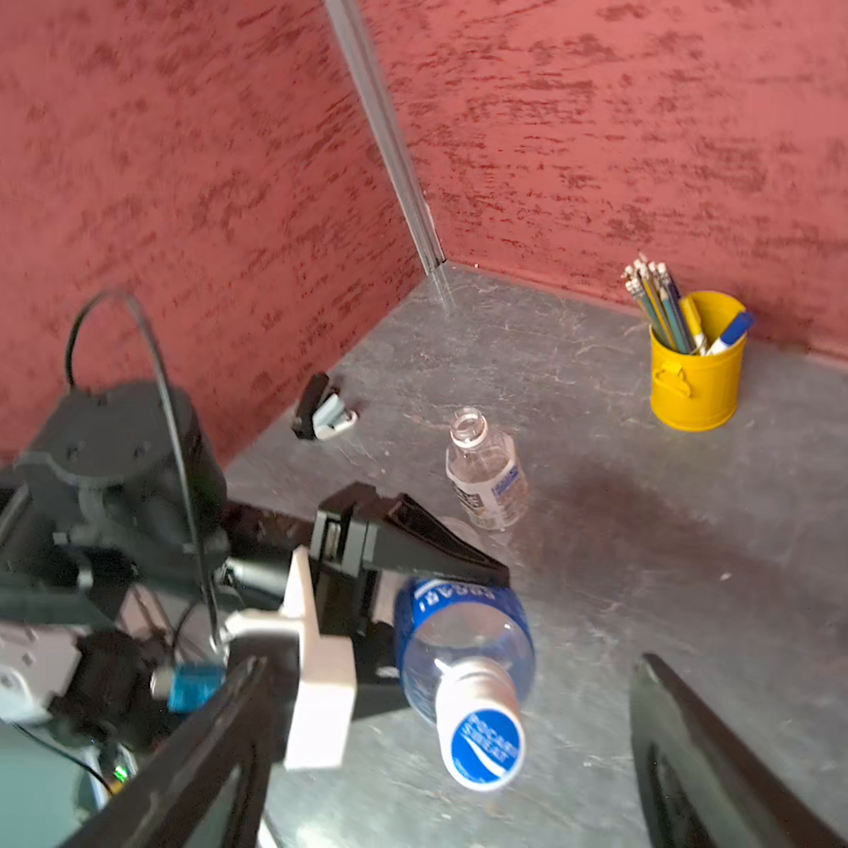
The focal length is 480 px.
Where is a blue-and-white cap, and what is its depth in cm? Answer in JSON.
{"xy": [478, 722], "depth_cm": 16.4}
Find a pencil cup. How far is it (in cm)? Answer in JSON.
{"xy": [695, 384], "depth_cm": 49.6}
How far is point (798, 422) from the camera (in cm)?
51.8
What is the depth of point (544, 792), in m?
0.39
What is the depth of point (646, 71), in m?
0.50
